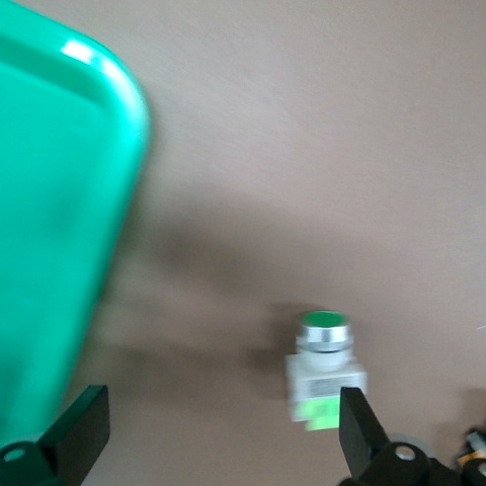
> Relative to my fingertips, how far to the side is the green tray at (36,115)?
Should be 10.0 centimetres left.
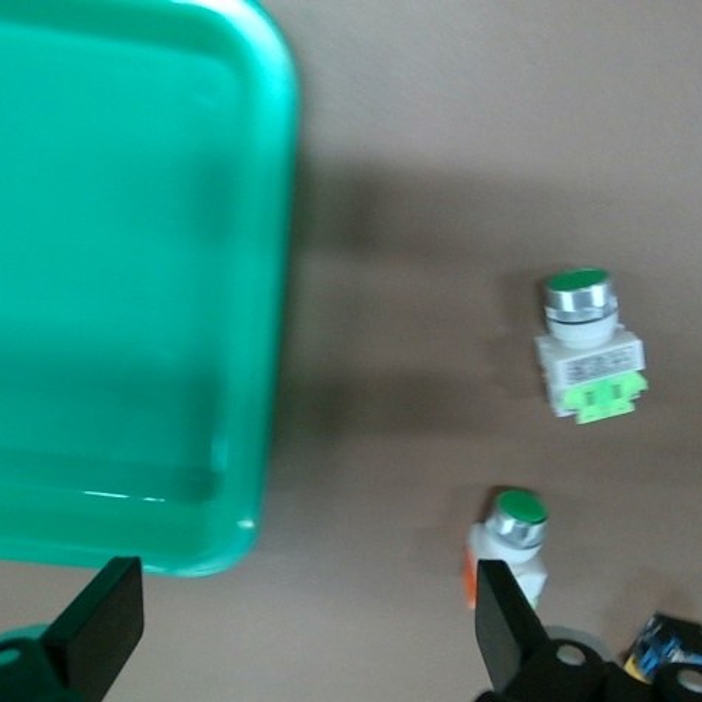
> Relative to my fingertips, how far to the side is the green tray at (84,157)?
Should be 9.9 centimetres left.
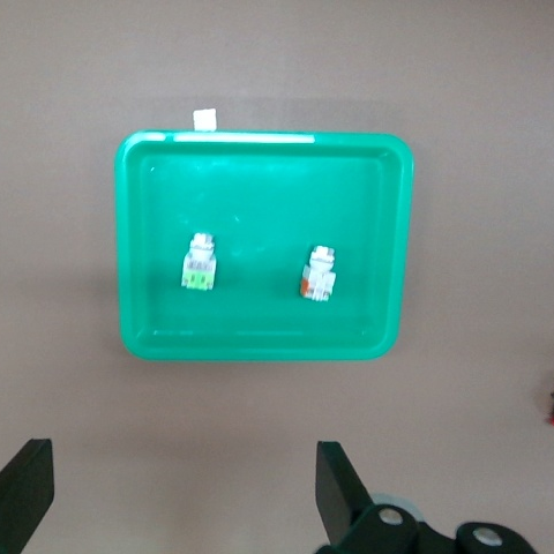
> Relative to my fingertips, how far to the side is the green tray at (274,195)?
Should be 8.0 centimetres right.
